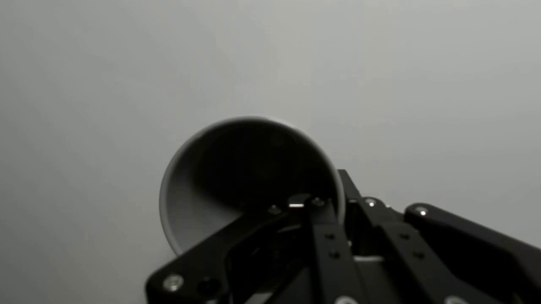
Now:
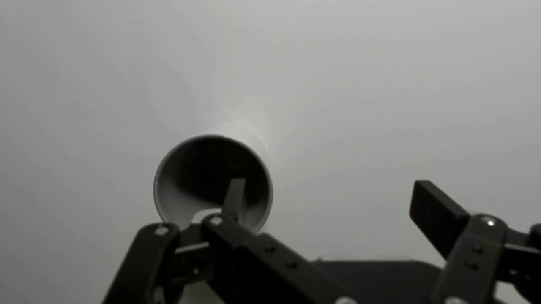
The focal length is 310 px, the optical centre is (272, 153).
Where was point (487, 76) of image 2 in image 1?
[530, 57]
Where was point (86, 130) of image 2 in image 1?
[81, 71]
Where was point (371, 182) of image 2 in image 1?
[381, 162]
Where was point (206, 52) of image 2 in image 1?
out of view
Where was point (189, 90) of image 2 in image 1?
[195, 39]
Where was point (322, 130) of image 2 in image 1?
[336, 99]
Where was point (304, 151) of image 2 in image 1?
[313, 120]
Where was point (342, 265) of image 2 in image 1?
on the gripper
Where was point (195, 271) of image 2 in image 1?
on the gripper
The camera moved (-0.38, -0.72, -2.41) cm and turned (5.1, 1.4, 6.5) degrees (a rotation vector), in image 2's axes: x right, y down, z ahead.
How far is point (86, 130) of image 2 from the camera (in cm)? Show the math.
Match in image 1: (81, 71)
Lens distortion: small
Corrected for the turn = (81, 71) rotated by (-5.1, -1.4, -6.5) degrees = (67, 121)
Parallax in x = 67 - 86 = -19 px
Pixels from centre = 67 - 272 = -205 px
Depth = (focal length · move right - pixels from centre · move ahead) / parallax = (310 · (-0.38) - (-205) · (-2.41)) / (-19) = (-117.8 - 494.05) / (-19) = -611.85 / (-19) = 32.2 cm
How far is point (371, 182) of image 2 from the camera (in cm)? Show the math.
Match in image 1: (381, 162)
Lens distortion: small
Corrected for the turn = (381, 162) rotated by (-5.1, -1.4, -6.5) degrees = (375, 178)
Parallax in x = 375 - 371 = 4 px, too small to triangulate
Depth by eye ≈ 34.9 cm
